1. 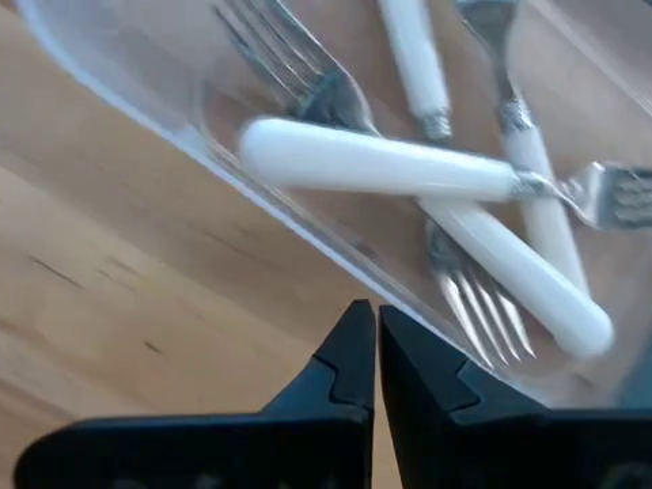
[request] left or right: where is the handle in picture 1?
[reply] right
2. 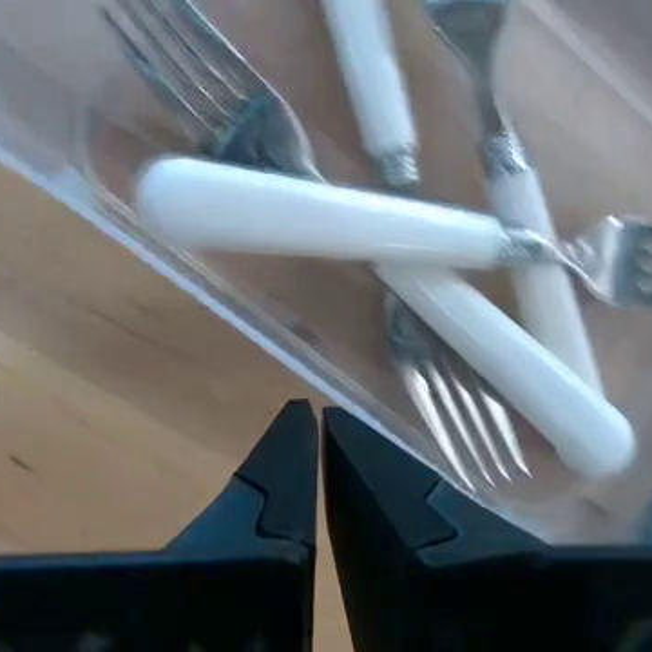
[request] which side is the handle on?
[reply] right
